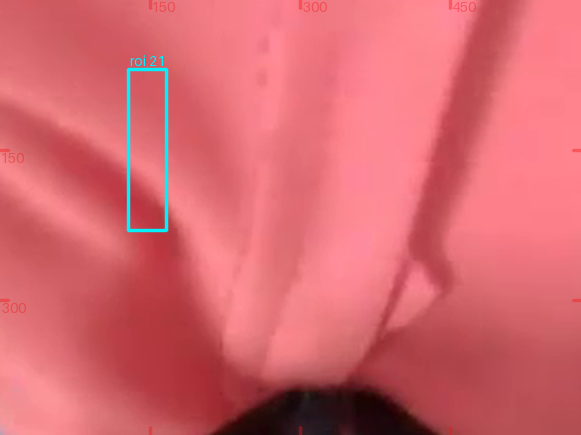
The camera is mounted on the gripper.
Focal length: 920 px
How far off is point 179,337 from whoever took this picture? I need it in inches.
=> I'd say 4.9 inches.
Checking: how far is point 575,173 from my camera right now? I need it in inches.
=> Somewhere near 4.3 inches.
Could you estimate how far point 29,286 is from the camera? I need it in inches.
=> Depth: 4.7 inches.
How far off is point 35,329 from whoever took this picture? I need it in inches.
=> Roughly 4.8 inches from the viewpoint.
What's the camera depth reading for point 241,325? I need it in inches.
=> I'd say 4.8 inches.
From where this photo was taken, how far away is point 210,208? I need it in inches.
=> It's 4.5 inches away.
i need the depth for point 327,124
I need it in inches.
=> Point 327,124 sits about 4.2 inches away.
